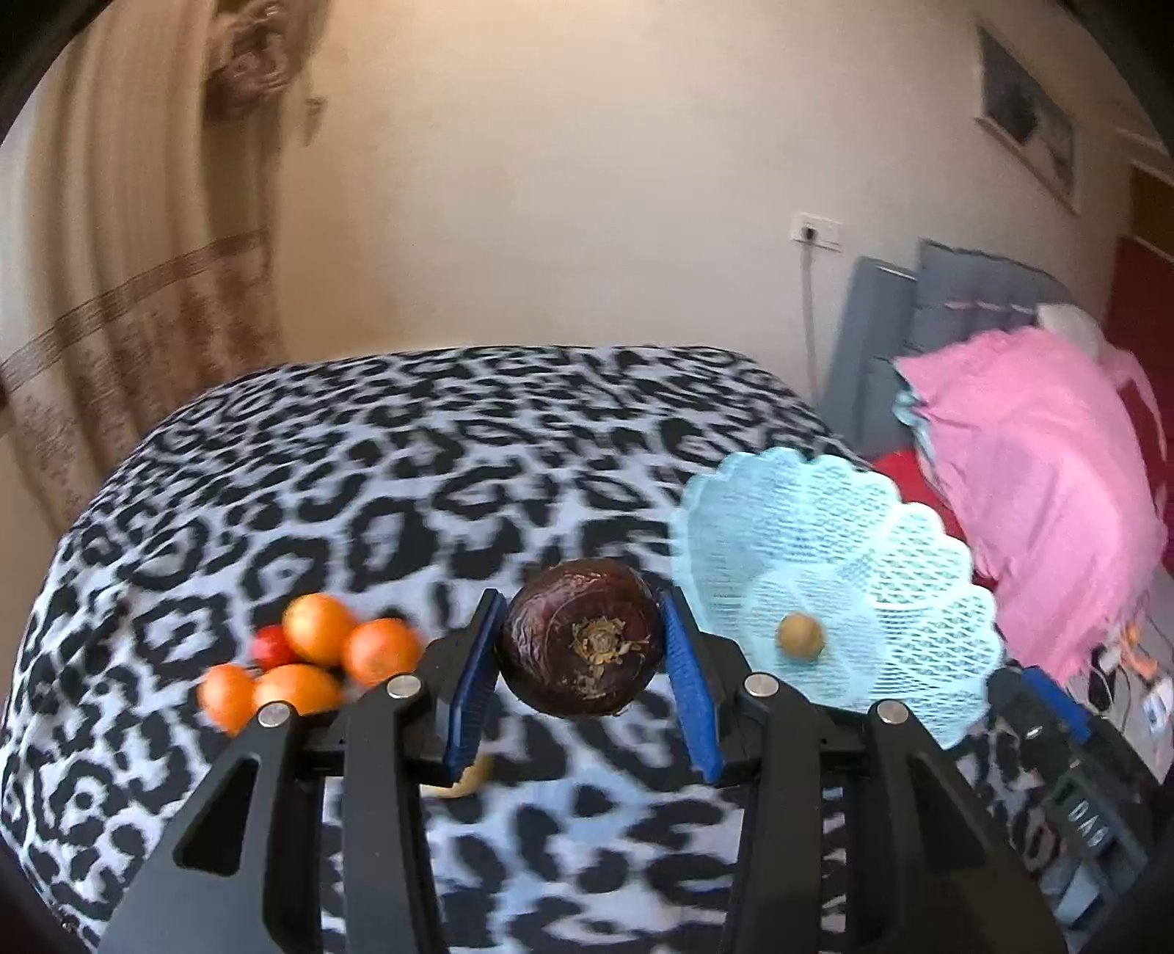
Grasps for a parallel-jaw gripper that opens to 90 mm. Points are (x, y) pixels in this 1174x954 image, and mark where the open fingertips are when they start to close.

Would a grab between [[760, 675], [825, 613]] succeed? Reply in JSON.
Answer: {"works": true}

